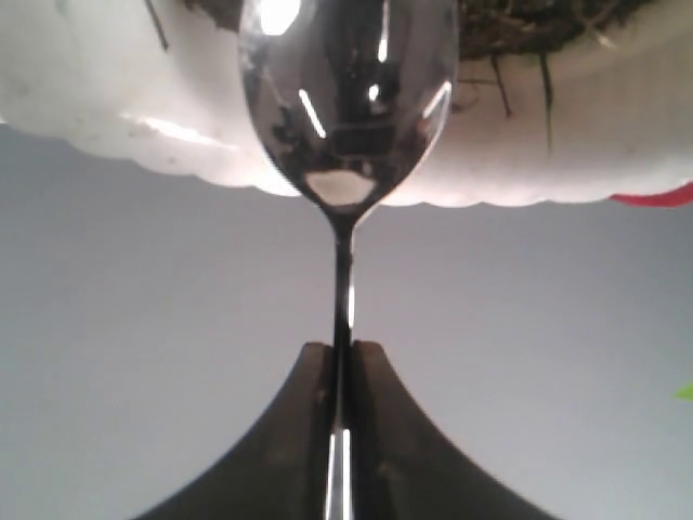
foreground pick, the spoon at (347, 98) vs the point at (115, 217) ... The spoon at (347, 98).
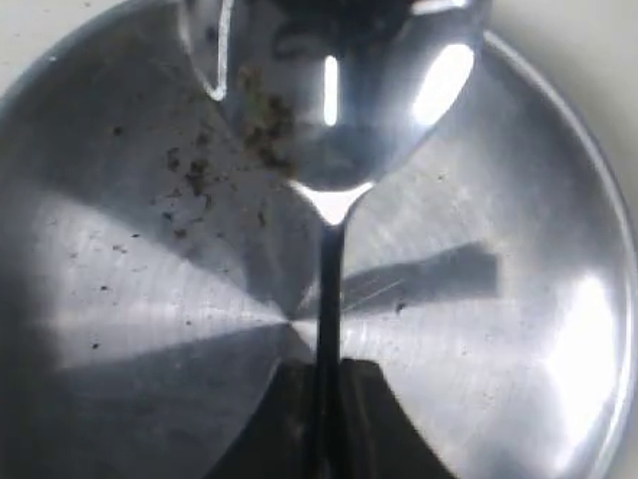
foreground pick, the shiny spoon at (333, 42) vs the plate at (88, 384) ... The shiny spoon.
